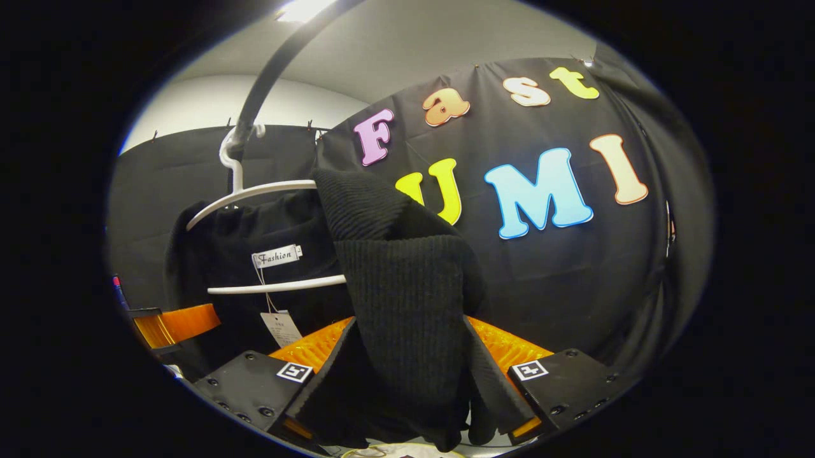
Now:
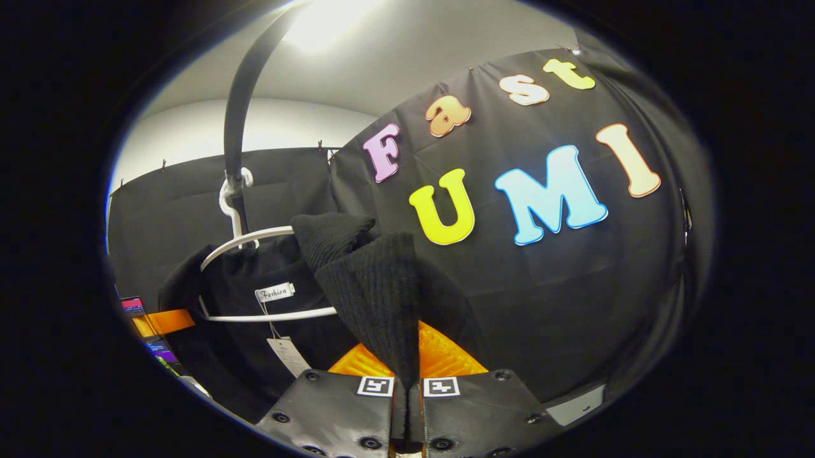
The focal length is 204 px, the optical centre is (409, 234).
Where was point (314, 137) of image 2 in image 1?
[304, 117]
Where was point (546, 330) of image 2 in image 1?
[524, 324]
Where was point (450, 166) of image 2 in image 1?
[441, 156]
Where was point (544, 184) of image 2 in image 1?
[533, 182]
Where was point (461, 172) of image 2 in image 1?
[452, 162]
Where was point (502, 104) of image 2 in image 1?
[502, 102]
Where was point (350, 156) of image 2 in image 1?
[339, 138]
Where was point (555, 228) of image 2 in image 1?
[540, 224]
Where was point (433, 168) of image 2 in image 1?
[424, 156]
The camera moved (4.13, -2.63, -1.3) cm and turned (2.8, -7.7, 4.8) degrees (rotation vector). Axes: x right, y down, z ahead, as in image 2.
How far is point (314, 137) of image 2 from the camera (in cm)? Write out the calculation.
In image 1: (304, 117)
Lens distortion: too large to triangulate
Depth ≈ 237.5 cm
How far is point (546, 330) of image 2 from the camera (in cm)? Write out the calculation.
In image 1: (524, 324)
Lens distortion: too large to triangulate
Depth ≈ 53.0 cm
